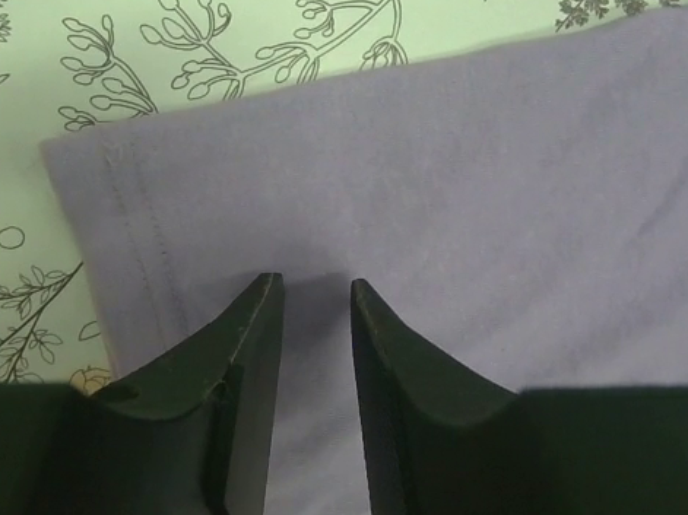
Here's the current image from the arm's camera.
the lilac cloth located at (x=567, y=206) horizontal side vs hand:
right
the lilac cloth depth along approach from fingertips:
2.7 centimeters
